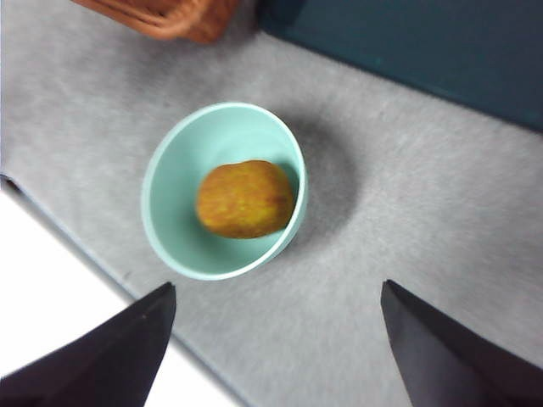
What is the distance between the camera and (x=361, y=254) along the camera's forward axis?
26.5 centimetres

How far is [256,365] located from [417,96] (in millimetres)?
225

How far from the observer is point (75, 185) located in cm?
37.7

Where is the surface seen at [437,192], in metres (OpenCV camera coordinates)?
(0.106, -0.006, 0.256)

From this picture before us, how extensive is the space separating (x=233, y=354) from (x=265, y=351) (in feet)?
0.084

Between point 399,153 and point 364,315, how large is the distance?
4.50 inches

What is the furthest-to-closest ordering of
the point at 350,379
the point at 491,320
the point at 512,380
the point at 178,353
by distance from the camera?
the point at 178,353 > the point at 350,379 > the point at 491,320 > the point at 512,380

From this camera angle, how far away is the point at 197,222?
0.961 feet

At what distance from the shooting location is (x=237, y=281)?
295mm

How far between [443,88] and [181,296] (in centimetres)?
25.0

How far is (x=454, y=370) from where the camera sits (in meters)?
0.081

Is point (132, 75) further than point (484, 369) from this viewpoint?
Yes

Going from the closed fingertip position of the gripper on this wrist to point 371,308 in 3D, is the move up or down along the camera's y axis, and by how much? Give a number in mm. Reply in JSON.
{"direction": "down", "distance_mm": 41}

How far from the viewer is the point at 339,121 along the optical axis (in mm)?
293

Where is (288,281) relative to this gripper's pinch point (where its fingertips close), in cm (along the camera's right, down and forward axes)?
(0.6, 2.8, 15.8)

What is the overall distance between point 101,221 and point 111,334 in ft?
0.967

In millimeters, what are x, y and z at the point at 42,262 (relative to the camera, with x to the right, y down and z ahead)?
(-226, 58, 370)

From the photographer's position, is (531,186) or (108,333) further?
(531,186)

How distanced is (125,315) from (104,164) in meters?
0.307

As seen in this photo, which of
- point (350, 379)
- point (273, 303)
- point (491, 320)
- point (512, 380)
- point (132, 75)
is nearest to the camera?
point (512, 380)

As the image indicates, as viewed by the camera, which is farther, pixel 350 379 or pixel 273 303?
pixel 273 303

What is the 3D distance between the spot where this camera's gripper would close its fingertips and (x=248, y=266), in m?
0.108

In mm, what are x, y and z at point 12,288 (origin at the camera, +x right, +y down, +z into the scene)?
(-261, 85, 376)

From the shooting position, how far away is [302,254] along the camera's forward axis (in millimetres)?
281

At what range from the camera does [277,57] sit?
1.070 ft

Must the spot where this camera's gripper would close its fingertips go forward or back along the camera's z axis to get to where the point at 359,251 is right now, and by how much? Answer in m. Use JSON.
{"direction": "forward", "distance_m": 0.143}

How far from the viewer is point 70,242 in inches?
14.41
